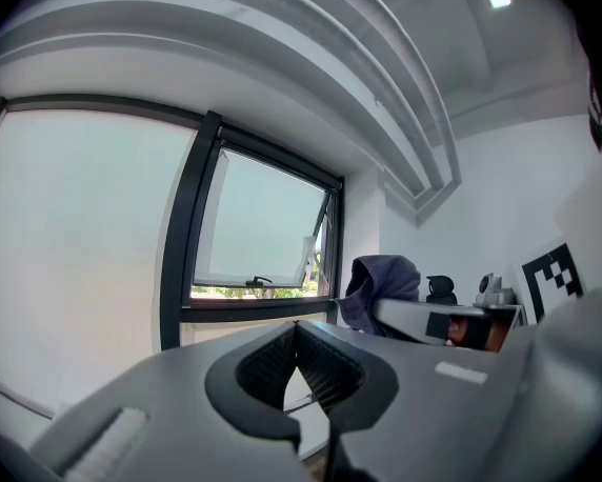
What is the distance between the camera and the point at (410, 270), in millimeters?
141
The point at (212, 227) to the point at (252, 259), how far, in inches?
13
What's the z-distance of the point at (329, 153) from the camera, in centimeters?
91
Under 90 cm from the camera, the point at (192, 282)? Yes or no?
Yes.
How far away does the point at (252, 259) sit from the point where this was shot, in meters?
0.99
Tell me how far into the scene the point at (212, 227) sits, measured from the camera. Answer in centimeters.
82
